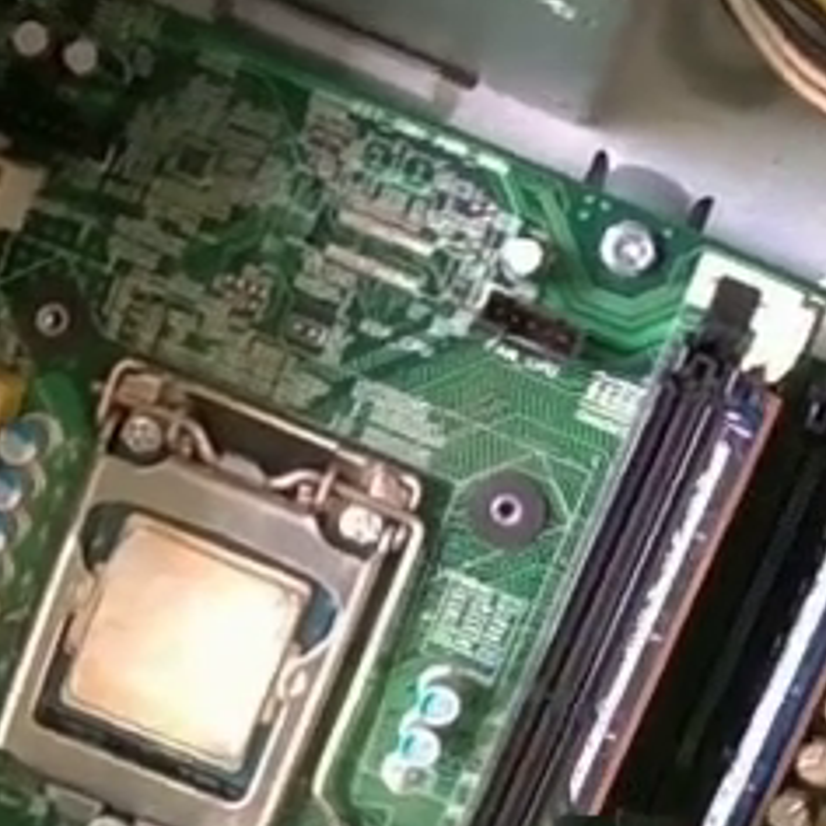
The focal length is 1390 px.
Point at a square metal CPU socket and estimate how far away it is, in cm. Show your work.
Location: (236, 565)
Edge pixels: (130, 818), (282, 423)
Size in the image = √((282 - 130)² + (818 - 423)²) = 423 px
Physical size ≈ 6.7 cm
Distance = focal length · physical size / size in the image = 1390 · 6.7 / 423 = 22.0 cm
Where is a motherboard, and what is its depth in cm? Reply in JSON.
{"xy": [134, 495], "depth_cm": 21.0}
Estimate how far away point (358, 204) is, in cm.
20.7
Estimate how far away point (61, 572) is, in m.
0.212
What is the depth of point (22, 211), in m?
0.205
